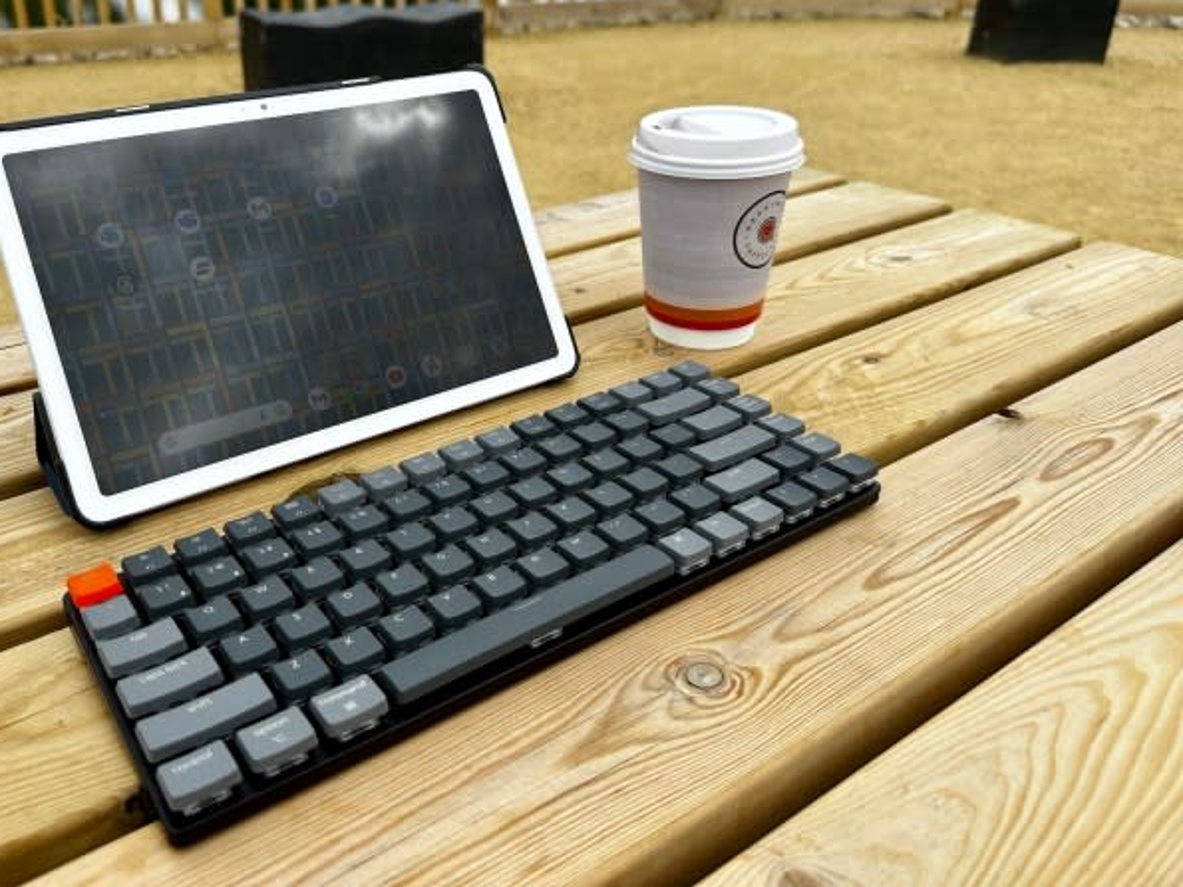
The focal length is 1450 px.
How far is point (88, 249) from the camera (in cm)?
57.0
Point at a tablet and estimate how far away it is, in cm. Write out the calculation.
Pixel: (265, 275)
Opposite edges: (20, 311), (539, 245)
Apparent span = sqrt((539 - 20)^2 + (311 - 245)^2) = 523 px
Real span ≈ 21.8 cm
Distance from the camera = focal length * real span / apparent span = 1450 * 21.8 / 523 = 60.4 cm
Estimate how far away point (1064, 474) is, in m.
0.599
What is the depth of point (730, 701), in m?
0.474
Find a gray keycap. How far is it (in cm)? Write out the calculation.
Pixel: (205, 718)
Opposite edges: (140, 744), (269, 693)
Apparent span = sqrt((269 - 140)^2 + (744 - 693)^2) = 139 px
Real span ≈ 4.2 cm
Distance from the camera = focal length * real span / apparent span = 1450 * 4.2 / 139 = 43.8 cm
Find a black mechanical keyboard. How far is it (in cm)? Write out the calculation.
Pixel: (434, 583)
Opposite edges: (112, 709), (822, 434)
Apparent span = sqrt((822 - 112)^2 + (709 - 434)^2) = 761 px
Real span ≈ 26.2 cm
Distance from the camera = focal length * real span / apparent span = 1450 * 26.2 / 761 = 49.9 cm
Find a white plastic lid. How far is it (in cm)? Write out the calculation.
Pixel: (718, 142)
Opposite edges: (633, 142), (804, 146)
Apparent span = sqrt((804 - 633)^2 + (146 - 142)^2) = 171 px
Real span ≈ 7.9 cm
Distance from the camera = focal length * real span / apparent span = 1450 * 7.9 / 171 = 67.0 cm
